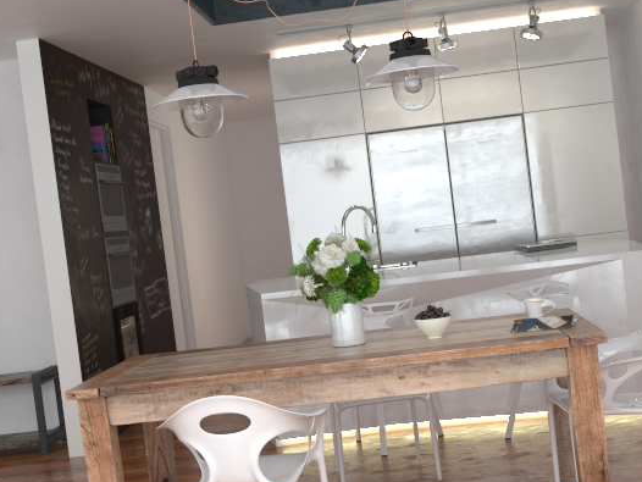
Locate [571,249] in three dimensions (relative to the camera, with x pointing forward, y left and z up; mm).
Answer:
(6202, -1438, -49)

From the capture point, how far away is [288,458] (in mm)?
3825

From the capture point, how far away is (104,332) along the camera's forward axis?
23.0ft

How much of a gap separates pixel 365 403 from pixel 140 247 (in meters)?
3.77

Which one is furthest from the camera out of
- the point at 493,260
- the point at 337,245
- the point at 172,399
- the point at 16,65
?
the point at 16,65

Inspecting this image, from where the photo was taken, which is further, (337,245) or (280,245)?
(280,245)

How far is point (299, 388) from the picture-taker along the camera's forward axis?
3.81 metres

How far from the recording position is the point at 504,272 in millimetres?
5840

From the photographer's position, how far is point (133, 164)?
8271mm

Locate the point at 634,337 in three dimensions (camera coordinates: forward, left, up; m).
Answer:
(4.41, -1.28, -0.39)

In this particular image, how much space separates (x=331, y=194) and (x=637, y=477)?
378cm

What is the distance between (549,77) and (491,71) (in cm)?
41

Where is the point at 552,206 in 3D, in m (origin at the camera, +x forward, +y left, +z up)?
(7.69, -1.64, 0.24)

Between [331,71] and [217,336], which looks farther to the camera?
[217,336]

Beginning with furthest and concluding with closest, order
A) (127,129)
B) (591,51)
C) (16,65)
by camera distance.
(127,129)
(591,51)
(16,65)

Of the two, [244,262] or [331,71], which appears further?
[244,262]

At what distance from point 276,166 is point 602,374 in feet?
28.7

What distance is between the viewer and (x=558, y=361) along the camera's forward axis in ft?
12.2

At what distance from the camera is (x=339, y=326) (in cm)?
415

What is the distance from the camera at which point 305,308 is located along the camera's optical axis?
598 centimetres

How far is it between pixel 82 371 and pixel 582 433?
363 centimetres

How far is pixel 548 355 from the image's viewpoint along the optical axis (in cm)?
373

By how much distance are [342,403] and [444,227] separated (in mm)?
3110
